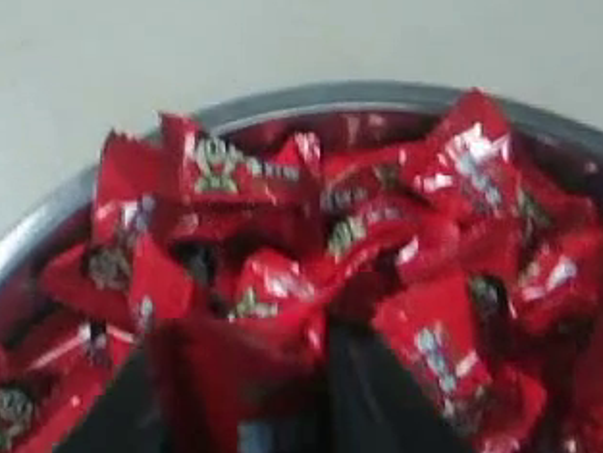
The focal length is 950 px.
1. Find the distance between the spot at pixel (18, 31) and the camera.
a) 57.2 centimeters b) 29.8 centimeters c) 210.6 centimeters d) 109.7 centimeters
b
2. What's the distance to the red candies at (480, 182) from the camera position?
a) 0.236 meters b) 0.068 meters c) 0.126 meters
a
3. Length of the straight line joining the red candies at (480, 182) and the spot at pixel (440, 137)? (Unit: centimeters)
1.5 centimeters
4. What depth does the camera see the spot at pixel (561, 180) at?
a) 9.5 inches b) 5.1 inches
a
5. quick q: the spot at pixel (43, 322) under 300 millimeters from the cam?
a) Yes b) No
a
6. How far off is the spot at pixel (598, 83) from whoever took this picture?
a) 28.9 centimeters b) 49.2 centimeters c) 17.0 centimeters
a
